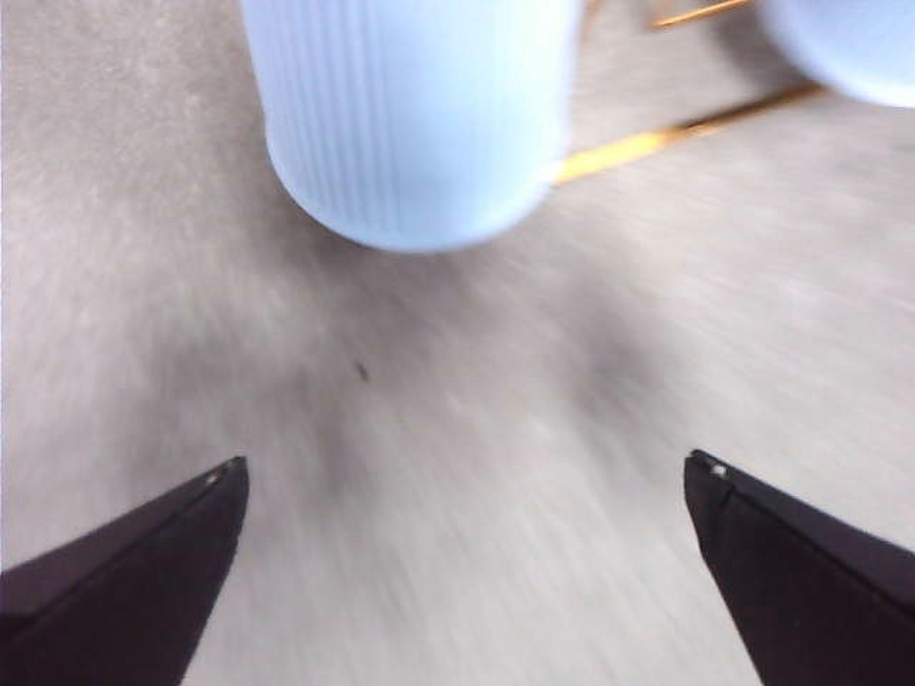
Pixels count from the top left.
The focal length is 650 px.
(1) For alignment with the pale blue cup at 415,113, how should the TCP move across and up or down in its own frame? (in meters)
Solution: Left by 0.011 m, then up by 0.069 m.
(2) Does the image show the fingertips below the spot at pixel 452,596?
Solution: No.
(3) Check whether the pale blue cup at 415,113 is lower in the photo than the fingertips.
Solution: No.
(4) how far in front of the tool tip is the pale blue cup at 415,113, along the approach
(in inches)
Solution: 1.2 in.
